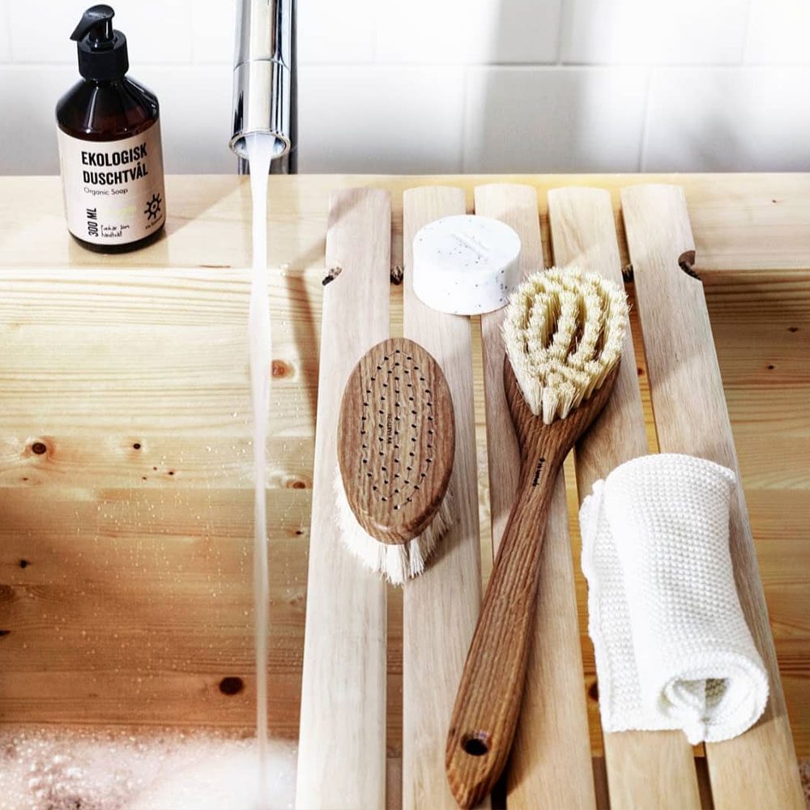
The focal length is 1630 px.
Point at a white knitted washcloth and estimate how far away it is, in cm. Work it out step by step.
Location: (669, 602)
Endpoints: (645, 456), (693, 743)
Apparent size = √((693 - 645)² + (743 - 456)²) = 291 px
Actual size ≈ 16.3 cm
Distance from the camera = focal length · actual size / apparent size = 1630 · 16.3 / 291 = 91.3 cm
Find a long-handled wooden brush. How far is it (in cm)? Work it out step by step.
Location: (547, 430)
Endpoints: (466, 807), (579, 272)
Apparent size = √((579 - 466)² + (807 - 272)²) = 547 px
Actual size ≈ 33.9 cm
Distance from the camera = focal length · actual size / apparent size = 1630 · 33.9 / 547 = 101.0 cm
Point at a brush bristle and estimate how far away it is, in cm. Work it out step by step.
Location: (563, 338)
Endpoints: (543, 420), (581, 271)
Apparent size = √((581 - 543)² + (420 - 271)²) = 154 px
Actual size ≈ 9.8 cm
Distance from the camera = focal length · actual size / apparent size = 1630 · 9.8 / 154 = 103.7 cm
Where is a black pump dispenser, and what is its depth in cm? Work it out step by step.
Location: (100, 46)
Endpoints: (91, 6), (108, 81)
Apparent size = √((108 - 91)² + (81 - 6)²) = 77 px
Actual size ≈ 5.0 cm
Distance from the camera = focal length · actual size / apparent size = 1630 · 5.0 / 77 = 105.8 cm
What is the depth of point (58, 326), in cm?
117.2
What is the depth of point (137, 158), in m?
1.111
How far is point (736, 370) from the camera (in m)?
1.226
